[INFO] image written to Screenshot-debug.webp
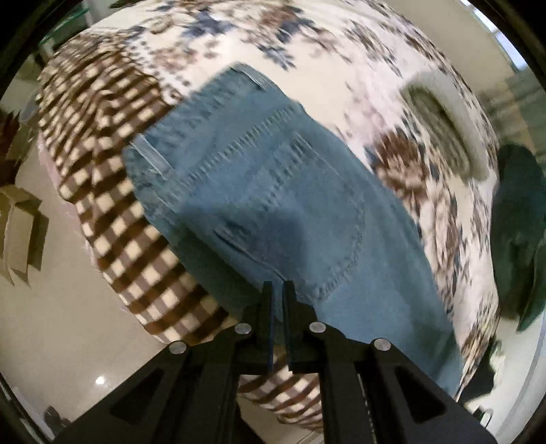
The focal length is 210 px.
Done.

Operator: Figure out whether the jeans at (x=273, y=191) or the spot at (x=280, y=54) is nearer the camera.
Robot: jeans at (x=273, y=191)
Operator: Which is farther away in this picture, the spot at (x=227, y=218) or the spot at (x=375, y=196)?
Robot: spot at (x=375, y=196)
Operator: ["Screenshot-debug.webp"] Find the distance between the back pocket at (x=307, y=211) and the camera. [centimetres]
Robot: 21.3
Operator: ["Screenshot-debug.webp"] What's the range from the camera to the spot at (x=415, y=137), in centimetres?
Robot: 31.8
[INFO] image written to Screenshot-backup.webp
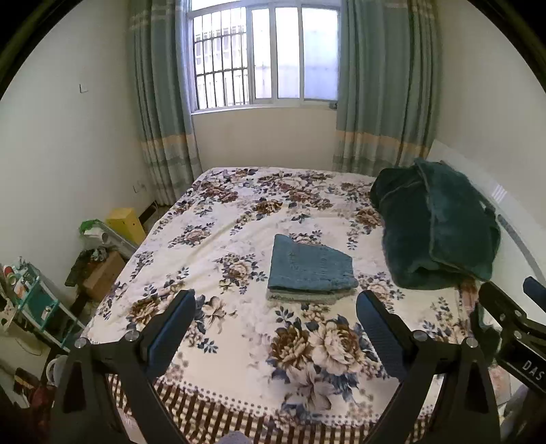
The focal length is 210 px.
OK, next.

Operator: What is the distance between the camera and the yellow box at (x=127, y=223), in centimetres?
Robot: 139.1
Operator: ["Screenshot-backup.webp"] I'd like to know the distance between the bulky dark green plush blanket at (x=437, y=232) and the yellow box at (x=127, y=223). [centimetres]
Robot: 196.9
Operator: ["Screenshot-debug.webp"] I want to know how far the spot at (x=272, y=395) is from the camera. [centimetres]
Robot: 19.8
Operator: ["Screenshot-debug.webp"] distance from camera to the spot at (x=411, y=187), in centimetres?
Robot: 29.2
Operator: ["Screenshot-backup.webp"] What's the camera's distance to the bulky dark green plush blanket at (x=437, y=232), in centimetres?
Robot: 60.4
